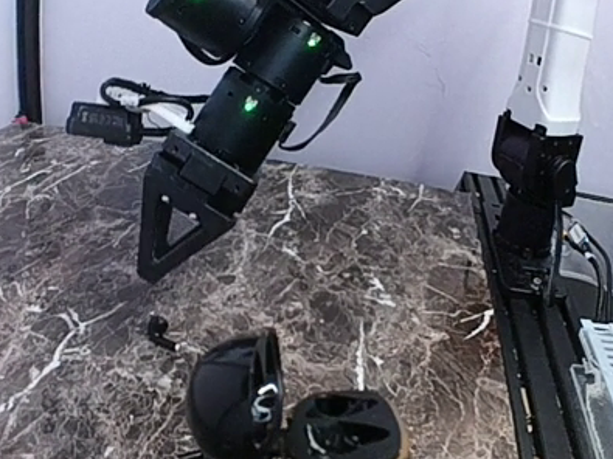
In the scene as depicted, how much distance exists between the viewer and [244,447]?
89mm

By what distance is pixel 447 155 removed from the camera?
0.752m

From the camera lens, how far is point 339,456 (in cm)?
7.9

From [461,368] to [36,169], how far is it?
1.789 ft

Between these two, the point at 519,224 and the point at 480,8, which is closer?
the point at 519,224

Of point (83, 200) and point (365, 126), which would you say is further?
point (365, 126)

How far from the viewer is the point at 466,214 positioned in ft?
2.070

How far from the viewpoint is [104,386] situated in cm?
33.6

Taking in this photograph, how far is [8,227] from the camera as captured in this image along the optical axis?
0.495m

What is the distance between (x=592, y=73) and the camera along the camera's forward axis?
65.1cm

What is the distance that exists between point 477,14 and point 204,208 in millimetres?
516

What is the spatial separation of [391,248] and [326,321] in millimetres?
145

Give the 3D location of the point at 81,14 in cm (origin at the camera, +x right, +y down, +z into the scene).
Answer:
(-36.3, -33.8, 75.2)

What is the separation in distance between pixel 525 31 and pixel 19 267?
2.195 feet

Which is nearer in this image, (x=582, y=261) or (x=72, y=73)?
(x=582, y=261)

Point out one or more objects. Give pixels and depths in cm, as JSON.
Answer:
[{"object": "charging case", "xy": [345, 436], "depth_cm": 8.5}]

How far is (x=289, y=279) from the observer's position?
47.5 cm

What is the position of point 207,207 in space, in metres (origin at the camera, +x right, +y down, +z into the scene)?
(-0.061, -0.014, 0.326)
